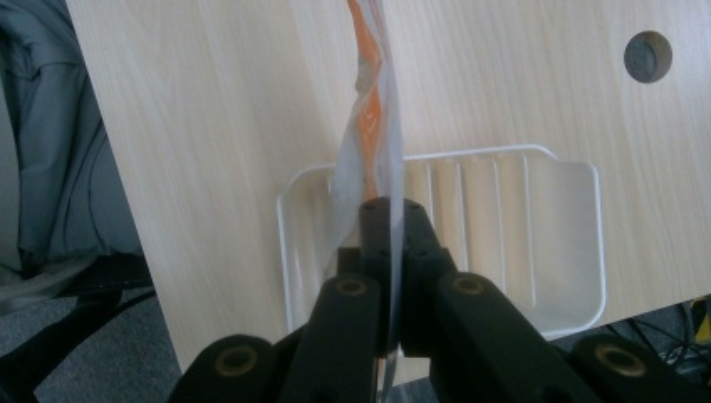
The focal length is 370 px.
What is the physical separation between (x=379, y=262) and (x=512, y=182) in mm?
280

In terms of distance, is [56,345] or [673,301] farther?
[56,345]

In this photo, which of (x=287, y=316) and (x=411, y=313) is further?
(x=287, y=316)

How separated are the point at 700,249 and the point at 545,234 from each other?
7.89 inches

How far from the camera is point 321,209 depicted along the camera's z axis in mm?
339

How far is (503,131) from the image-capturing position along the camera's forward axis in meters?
0.35

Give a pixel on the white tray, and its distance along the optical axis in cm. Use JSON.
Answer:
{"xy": [579, 244], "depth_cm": 28.6}

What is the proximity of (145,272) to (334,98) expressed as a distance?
0.35 metres

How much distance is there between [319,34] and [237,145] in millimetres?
126

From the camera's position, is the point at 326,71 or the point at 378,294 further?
the point at 326,71

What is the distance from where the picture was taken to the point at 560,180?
0.967ft

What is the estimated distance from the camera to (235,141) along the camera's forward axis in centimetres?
33.3

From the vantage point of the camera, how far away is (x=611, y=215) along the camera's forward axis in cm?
36.5

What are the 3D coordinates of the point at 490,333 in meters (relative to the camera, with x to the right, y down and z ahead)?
(0.022, 0.021, 0.059)

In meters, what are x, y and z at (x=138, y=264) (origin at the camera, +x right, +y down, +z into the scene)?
(-0.287, 0.084, 0.481)

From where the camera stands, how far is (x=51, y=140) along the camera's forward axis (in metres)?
0.36

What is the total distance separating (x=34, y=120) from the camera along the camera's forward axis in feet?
1.14

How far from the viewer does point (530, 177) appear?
322 millimetres
